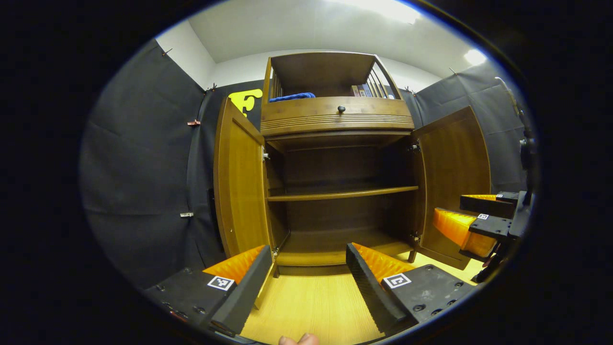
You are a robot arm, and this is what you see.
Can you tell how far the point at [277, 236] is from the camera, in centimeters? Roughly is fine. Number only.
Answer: 58
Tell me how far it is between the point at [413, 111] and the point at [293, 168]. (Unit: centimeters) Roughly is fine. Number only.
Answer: 122
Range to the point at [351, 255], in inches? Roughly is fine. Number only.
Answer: 5
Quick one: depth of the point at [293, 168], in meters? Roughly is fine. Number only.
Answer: 0.86
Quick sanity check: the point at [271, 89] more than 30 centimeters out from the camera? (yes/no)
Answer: yes
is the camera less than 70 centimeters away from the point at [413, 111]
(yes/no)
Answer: no
